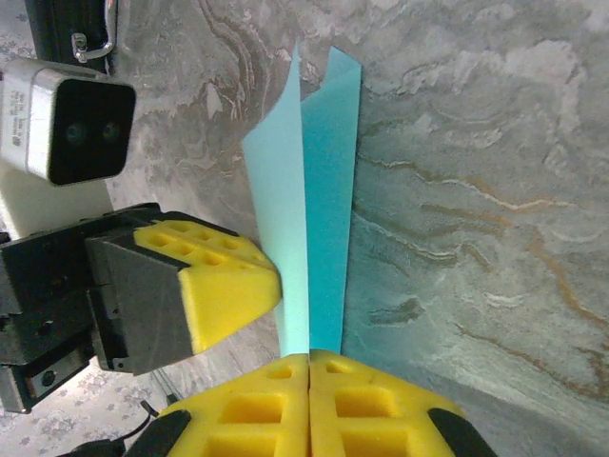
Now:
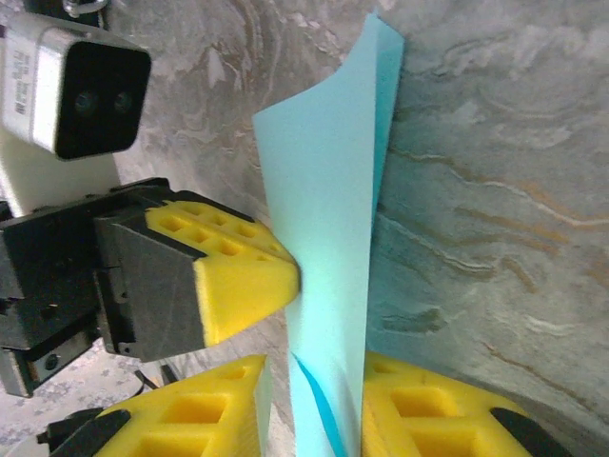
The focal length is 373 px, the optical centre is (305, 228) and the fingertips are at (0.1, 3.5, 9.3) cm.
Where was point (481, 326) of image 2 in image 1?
[452, 308]
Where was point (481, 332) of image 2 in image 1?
[453, 314]
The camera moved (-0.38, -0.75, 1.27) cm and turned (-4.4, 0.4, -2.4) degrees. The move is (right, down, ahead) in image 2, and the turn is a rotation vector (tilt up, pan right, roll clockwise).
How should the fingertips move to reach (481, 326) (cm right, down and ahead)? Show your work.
Same point in image 1: (452, 308)
Lens distortion: small
Without the rotation = (452, 308) rotated by (4.4, -0.4, 2.4) degrees = (444, 284)
Parallax in y = 284 - 326 = -42 px
Pixels from centre = 284 - 228 = 56 px
Depth = (focal length * move down - pixels from centre * move ahead) / parallax = (373 * (-0.75) - 56 * 1.27) / (-42) = (-279.75 - 71.12) / (-42) = -350.87 / (-42) = 8.4 cm
Right of the camera = (x - centre x) * depth / focal length = (481 - 305) * 8.4 / 373 = 4.0 cm
Down from the camera = (y - centre y) * depth / focal length = (326 - 228) * 8.4 / 373 = 2.2 cm
From the fingertips = (right, down, depth) - fingertips = (4.0, 2.2, 8.4) - (0.1, 3.5, 9.3) = (3.9, -1.3, -0.9) cm
Between the fingers? maybe
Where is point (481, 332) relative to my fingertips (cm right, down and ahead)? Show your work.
Same point in image 1: (453, 314)
Lens distortion: small
Without the rotation = (453, 314) rotated by (4.4, -0.4, 2.4) degrees = (445, 290)
Parallax in y = 290 - 332 = -42 px
Pixels from centre = 290 - 228 = 62 px
Depth = (focal length * move down - pixels from centre * move ahead) / parallax = (373 * (-0.75) - 62 * 1.27) / (-42) = (-279.75 - 78.74) / (-42) = -358.49 / (-42) = 8.5 cm
Right of the camera = (x - centre x) * depth / focal length = (481 - 305) * 8.5 / 373 = 4.0 cm
Down from the camera = (y - centre y) * depth / focal length = (332 - 228) * 8.5 / 373 = 2.4 cm
From the fingertips = (right, down, depth) - fingertips = (4.0, 2.4, 8.5) - (0.1, 3.5, 9.3) = (3.9, -1.1, -0.8) cm
Between the fingers? maybe
